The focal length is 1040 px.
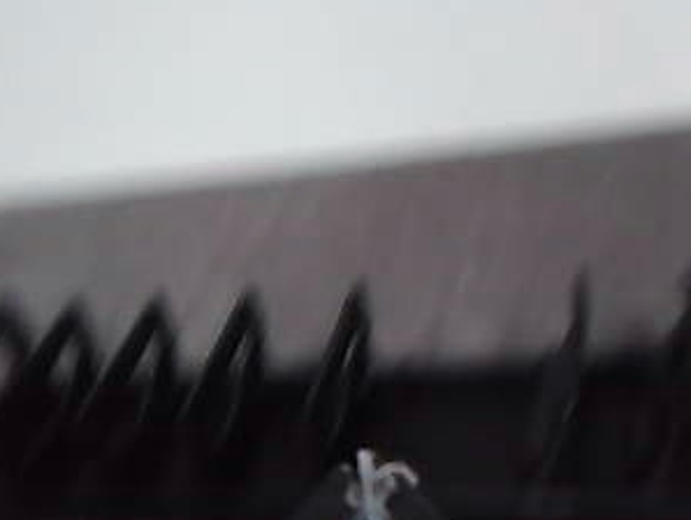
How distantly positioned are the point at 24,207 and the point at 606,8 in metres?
0.50

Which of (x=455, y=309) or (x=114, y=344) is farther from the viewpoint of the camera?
(x=114, y=344)

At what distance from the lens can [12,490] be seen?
0.53m

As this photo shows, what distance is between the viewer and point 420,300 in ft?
2.10

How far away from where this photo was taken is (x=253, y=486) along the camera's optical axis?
53.0cm

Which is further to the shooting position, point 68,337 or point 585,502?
point 68,337

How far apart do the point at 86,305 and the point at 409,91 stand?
287mm

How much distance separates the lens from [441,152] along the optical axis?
0.80 m

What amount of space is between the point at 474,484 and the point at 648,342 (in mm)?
135

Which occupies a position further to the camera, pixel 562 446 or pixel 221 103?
pixel 221 103

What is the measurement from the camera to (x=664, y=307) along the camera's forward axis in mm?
580

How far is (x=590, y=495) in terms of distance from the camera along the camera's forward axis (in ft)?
1.48

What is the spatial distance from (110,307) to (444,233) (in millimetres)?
234

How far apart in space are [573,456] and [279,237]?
1.079ft

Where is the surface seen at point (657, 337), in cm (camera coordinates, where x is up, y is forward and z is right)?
(-4.2, 55.9, 16.8)

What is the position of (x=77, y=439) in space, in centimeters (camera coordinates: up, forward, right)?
(-8.6, 50.4, -12.8)

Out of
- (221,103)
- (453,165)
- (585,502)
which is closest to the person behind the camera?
(585,502)

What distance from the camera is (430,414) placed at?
0.54m

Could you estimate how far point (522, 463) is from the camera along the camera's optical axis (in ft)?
1.61

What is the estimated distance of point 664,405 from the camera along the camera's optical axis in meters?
0.48

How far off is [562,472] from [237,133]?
47.2 cm

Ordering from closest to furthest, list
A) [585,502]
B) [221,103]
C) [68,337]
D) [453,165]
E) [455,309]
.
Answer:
[585,502] → [68,337] → [455,309] → [453,165] → [221,103]

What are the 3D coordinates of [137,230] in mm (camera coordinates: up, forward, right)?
(22, 809, -159)
